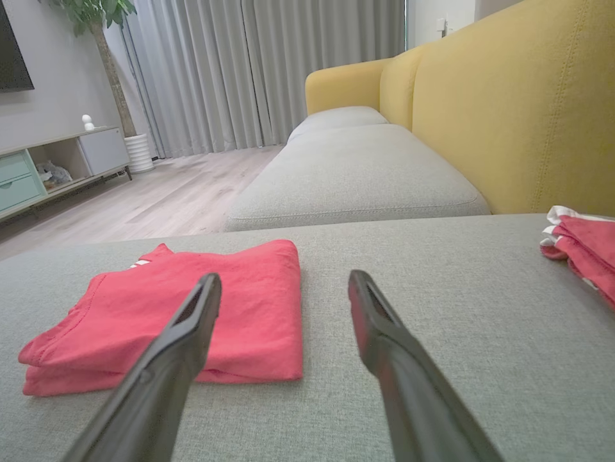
* **the point at (413, 110) depth from viewpoint:** 1.47m
* **the point at (367, 31) depth from viewpoint:** 3.19m
* **the point at (240, 316) depth from viewpoint:** 0.24m
* **the point at (311, 70) depth from viewpoint:** 3.36m
* **the point at (245, 104) depth from viewpoint:** 3.54m
* **the point at (148, 383) depth from viewpoint:** 0.06m
